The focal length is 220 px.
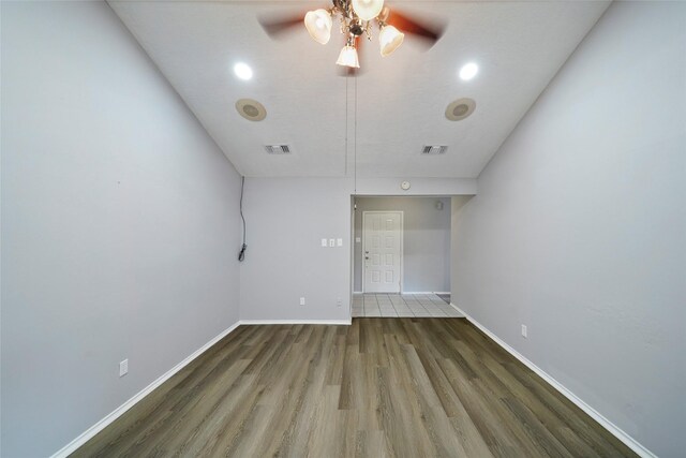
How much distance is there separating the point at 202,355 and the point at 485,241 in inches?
155

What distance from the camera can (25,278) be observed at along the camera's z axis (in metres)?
1.22

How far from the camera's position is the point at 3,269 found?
1.14 metres

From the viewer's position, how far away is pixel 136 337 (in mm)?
1847

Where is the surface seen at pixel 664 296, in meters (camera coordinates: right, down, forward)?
(1.93, 0.41, 1.34)

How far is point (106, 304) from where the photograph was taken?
1626 millimetres

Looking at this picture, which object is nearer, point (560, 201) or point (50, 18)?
point (50, 18)

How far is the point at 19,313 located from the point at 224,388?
143 cm

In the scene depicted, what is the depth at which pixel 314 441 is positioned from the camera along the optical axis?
149cm

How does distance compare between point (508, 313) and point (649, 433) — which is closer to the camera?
point (649, 433)

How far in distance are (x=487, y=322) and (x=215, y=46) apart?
4.40m

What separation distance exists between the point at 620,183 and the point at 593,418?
5.73 ft

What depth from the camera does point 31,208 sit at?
1240mm

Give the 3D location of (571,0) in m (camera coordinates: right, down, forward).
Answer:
(1.65, -1.65, 1.61)

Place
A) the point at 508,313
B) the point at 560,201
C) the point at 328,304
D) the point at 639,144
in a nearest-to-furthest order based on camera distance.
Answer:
1. the point at 639,144
2. the point at 560,201
3. the point at 508,313
4. the point at 328,304

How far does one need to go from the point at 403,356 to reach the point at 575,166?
244 cm

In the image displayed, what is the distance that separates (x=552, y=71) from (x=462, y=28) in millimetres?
1015

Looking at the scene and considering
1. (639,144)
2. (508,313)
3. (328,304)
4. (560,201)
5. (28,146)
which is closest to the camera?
(28,146)

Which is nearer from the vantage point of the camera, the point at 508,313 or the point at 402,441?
the point at 402,441

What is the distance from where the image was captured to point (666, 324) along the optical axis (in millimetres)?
1332

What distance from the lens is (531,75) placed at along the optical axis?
2078 millimetres

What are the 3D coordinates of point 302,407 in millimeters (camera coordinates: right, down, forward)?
(-321, 1419, 1785)

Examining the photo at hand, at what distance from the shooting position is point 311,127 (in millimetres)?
2654
